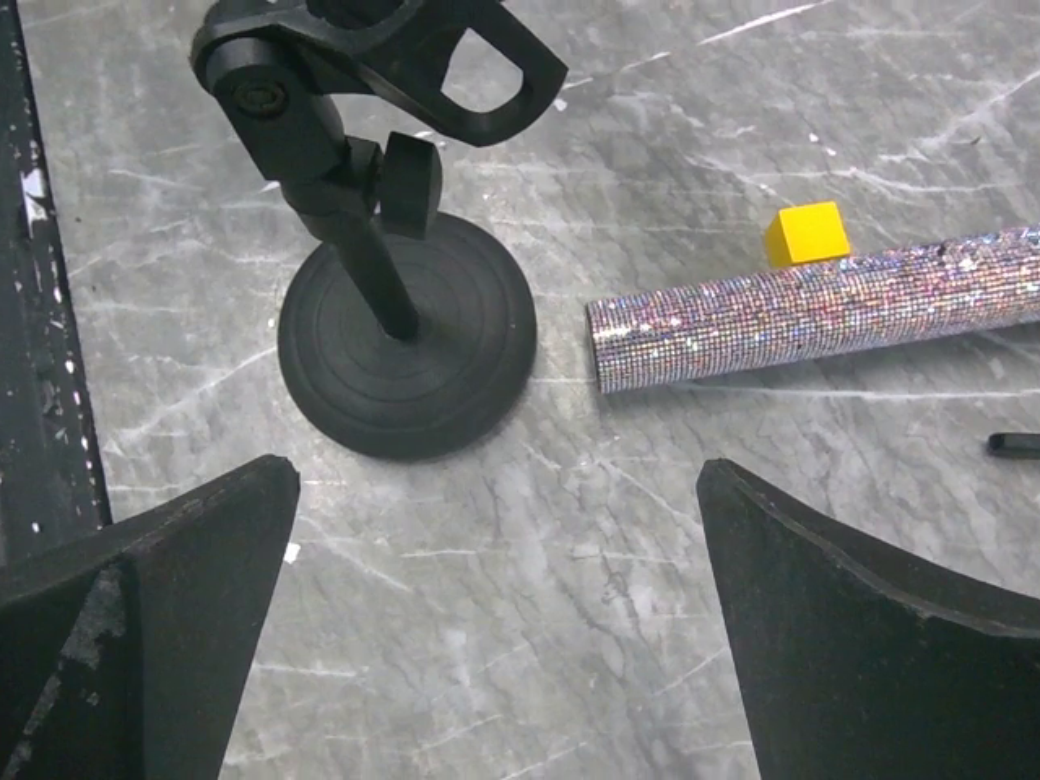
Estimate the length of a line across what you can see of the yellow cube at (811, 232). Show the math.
Actual size ≈ 3.2 cm
Opposite edges: (765, 240), (843, 228)
Apparent size = √((843 - 765)² + (240 - 228)²) = 79 px
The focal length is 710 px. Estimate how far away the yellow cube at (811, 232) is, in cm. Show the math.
Distance = focal length × actual size / apparent size = 710 × 3.2 / 79 = 28.8 cm
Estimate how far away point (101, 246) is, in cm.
34.3
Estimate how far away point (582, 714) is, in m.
0.279
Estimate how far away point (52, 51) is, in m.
0.374
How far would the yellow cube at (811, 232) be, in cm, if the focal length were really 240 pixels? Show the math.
Distance = focal length × actual size / apparent size = 240 × 3.2 / 79 = 9.7 cm
